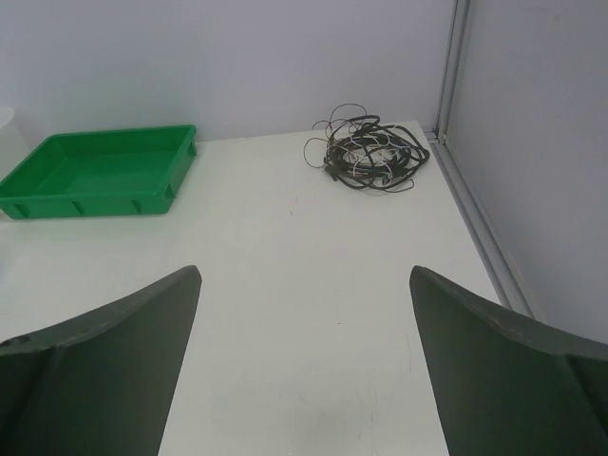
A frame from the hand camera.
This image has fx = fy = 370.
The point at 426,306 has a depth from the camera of 0.13 meters.
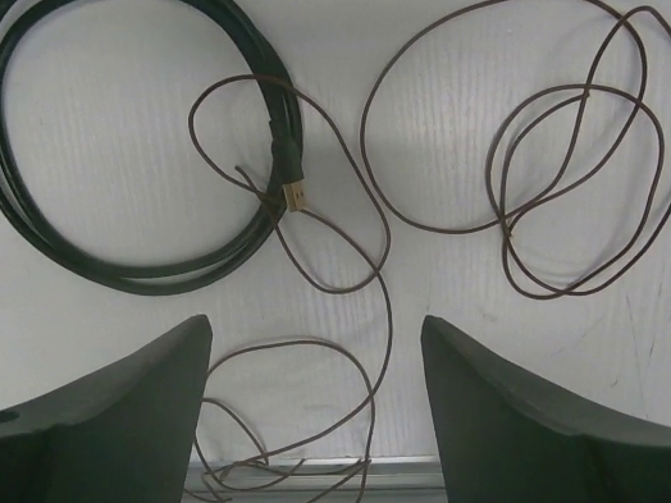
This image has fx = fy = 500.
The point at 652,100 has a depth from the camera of 0.22 meters.
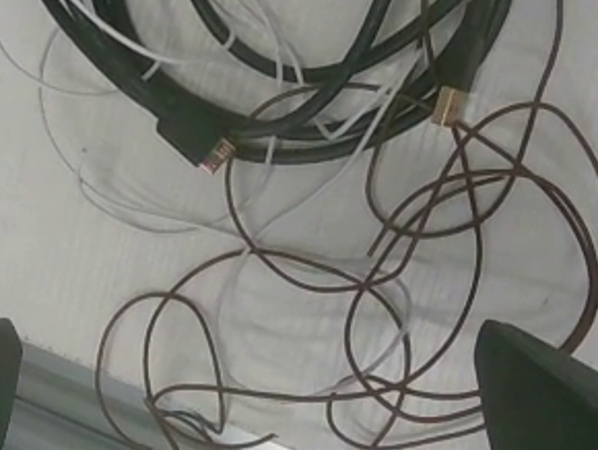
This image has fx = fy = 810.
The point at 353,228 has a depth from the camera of 0.29 meters.
